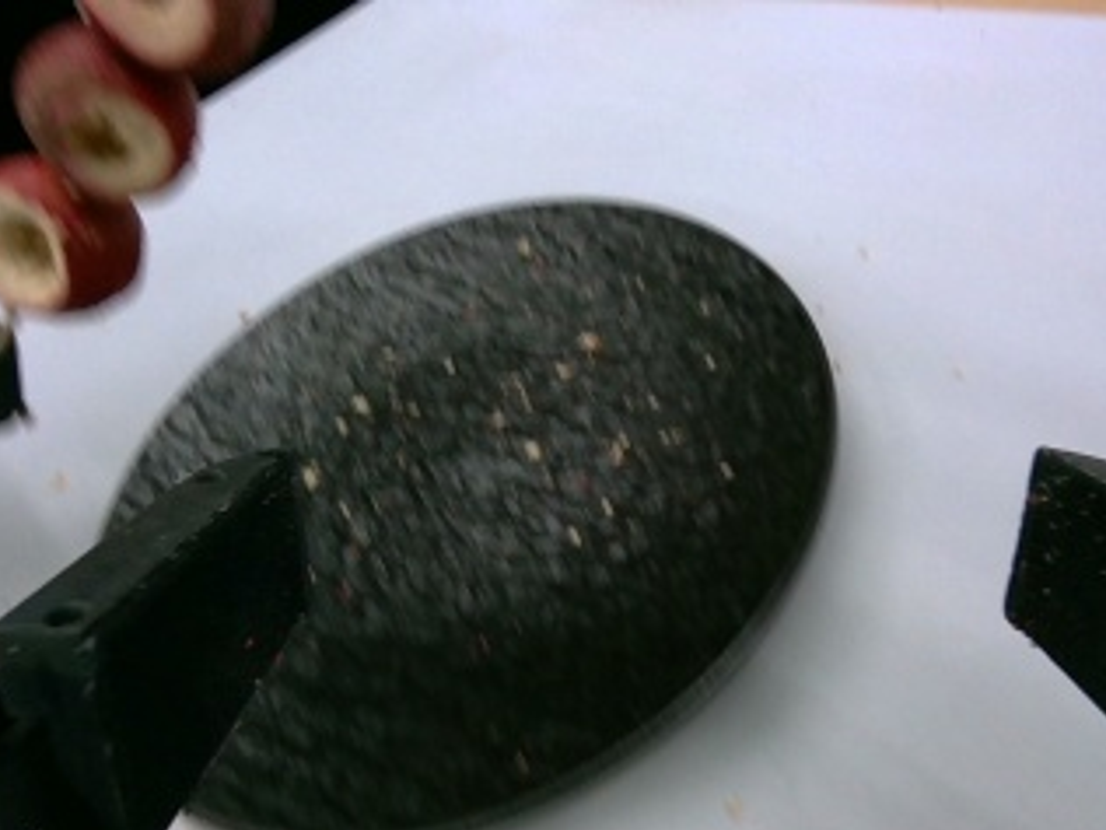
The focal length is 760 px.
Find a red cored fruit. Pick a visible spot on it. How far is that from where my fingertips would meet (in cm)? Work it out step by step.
Where the fingertips would meet: at (646, 464), depth ≈ 11.2 cm
Red cored fruit: at (54, 243), depth ≈ 14.3 cm
Forward = object depth - fingertip depth = 14.3 - 11.2 = 3.1 cm
Right of the fingertips ≈ -10.9 cm
Down from the fingertips ≈ -4.0 cm
Distance = sqrt(forward^2 + right^2 + down^2) = sqrt(3.1^2 + (-10.9)^2 + (-4.0)^2) = 12.0 cm
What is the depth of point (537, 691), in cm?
16.0
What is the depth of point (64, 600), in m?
0.060
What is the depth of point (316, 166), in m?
0.401
